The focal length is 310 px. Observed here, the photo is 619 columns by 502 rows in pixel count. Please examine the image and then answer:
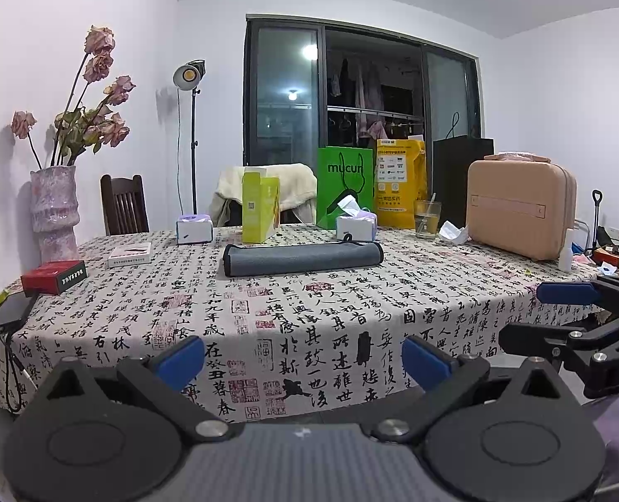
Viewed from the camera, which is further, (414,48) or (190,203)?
(414,48)

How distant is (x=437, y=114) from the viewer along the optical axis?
260.9 centimetres

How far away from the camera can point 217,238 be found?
2.842ft

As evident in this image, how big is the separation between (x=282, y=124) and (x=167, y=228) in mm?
1223

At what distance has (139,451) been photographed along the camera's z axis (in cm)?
4.4

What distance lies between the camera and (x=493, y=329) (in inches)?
16.42

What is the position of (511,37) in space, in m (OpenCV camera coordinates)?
(2.386, -2.555, 2.413)

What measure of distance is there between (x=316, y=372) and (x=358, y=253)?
271 mm

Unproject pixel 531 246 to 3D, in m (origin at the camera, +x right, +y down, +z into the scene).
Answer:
(0.524, -0.016, 0.599)

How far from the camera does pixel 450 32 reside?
234.2 cm

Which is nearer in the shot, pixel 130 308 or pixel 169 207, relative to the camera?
pixel 130 308

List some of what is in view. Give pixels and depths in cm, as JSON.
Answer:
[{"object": "printed tablecloth", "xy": [347, 313], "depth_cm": 37.5}]

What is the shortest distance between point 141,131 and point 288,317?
5.280ft

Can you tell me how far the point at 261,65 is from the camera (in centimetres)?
219.3

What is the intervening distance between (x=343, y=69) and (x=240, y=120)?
1.903 m

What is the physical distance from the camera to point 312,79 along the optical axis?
7.586 ft

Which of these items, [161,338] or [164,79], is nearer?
[161,338]

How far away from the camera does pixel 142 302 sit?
39.8 cm
